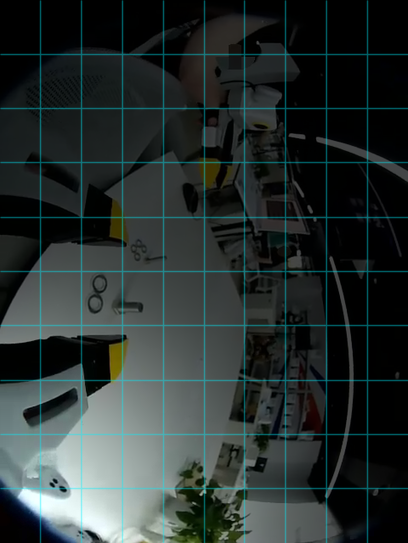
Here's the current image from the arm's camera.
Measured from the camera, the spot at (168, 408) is forty-two centimetres away.
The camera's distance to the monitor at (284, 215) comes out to eighty-one centimetres.
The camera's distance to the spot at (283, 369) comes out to four hundred fifty centimetres.
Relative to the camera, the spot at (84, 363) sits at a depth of six centimetres.
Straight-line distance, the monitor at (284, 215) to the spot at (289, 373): five hundred five centimetres.
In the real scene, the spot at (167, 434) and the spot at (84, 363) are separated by fifty-four centimetres, point to point.
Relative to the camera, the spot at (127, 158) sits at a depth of twenty-eight centimetres.
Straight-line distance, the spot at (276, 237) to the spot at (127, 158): two hundred seventeen centimetres.
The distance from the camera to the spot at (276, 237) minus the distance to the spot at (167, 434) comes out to one hundred seventy-five centimetres.
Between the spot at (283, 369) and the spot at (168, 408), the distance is five hundred twenty-two centimetres.
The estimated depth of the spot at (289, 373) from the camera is four hundred thirty-four centimetres.
